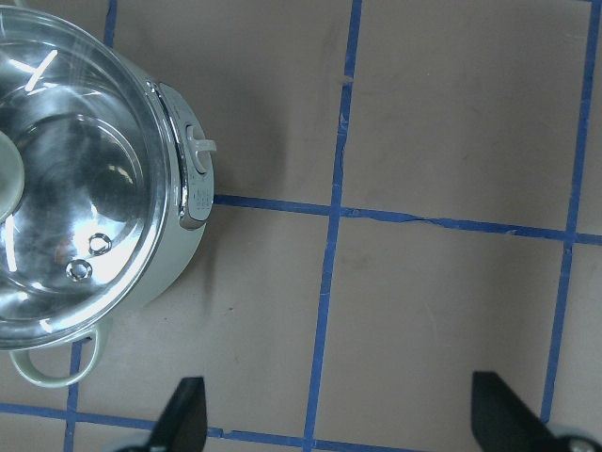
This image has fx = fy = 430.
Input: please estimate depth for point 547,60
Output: Around 42.8 centimeters
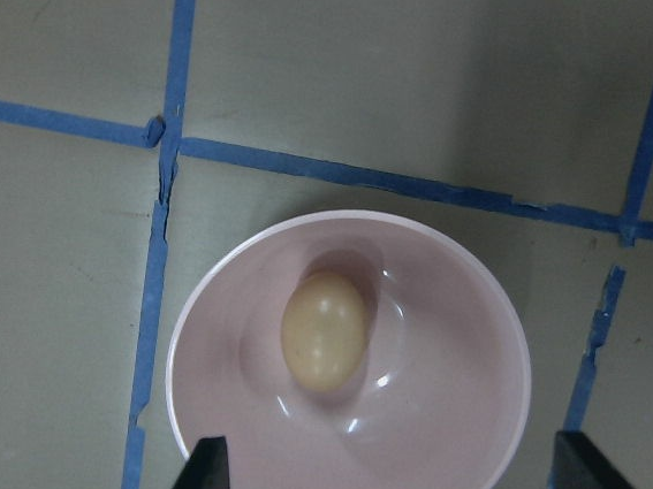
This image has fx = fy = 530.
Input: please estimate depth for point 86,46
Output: Around 26.3 centimeters
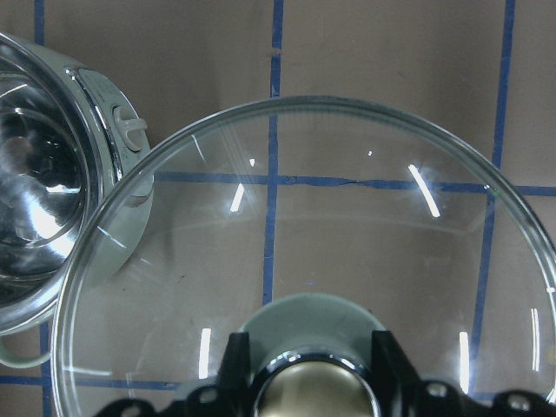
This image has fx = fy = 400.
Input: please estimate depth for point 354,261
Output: Around 43.7 centimeters
